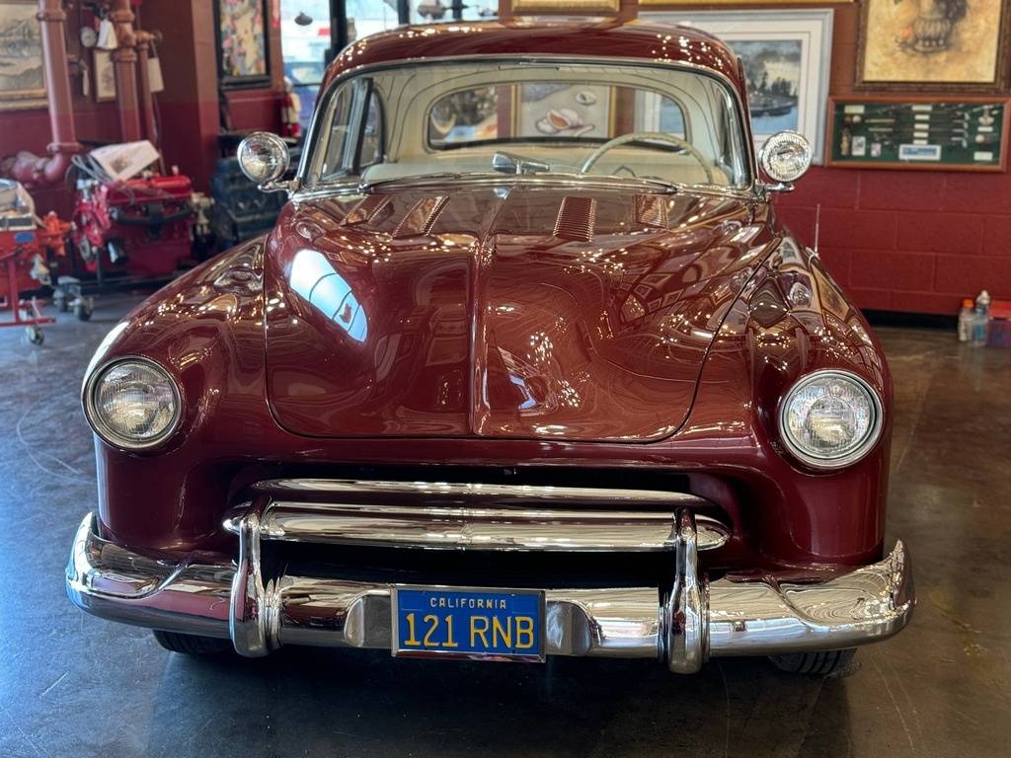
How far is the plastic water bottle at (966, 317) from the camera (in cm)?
648.4
